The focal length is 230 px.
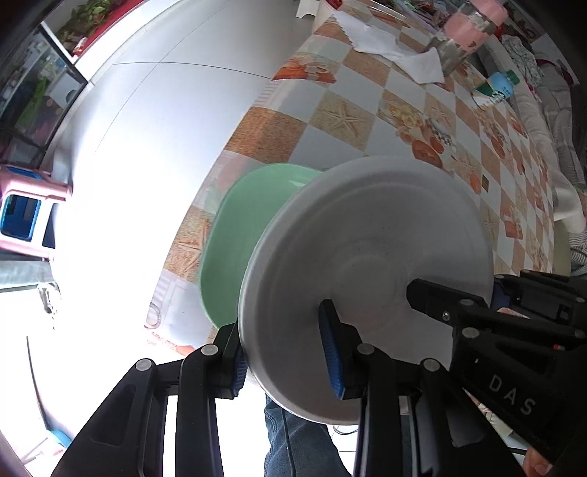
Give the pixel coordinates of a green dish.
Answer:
(234, 241)

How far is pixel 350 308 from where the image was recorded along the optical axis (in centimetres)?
13.1

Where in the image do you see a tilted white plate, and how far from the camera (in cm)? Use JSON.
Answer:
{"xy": [367, 278], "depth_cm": 13.0}

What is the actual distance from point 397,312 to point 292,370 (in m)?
0.079

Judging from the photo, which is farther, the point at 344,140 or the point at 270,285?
the point at 344,140

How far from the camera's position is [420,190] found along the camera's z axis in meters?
0.092

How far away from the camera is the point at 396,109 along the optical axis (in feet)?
0.723

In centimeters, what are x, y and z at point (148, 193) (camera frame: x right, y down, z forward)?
(-55.2, -22.0, 75.8)

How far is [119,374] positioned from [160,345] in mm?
966

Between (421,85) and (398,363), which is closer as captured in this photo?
(398,363)

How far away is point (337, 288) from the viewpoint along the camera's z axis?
0.419 feet

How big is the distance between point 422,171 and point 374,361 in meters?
0.081

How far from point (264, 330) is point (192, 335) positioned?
121mm

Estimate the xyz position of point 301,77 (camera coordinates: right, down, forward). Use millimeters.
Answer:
(15, -194, 204)

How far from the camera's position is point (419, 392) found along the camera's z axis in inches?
2.30

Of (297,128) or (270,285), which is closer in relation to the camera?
(270,285)

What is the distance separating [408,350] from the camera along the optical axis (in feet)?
0.395

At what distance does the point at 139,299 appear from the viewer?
2.445 ft

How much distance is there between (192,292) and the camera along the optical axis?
0.591 ft
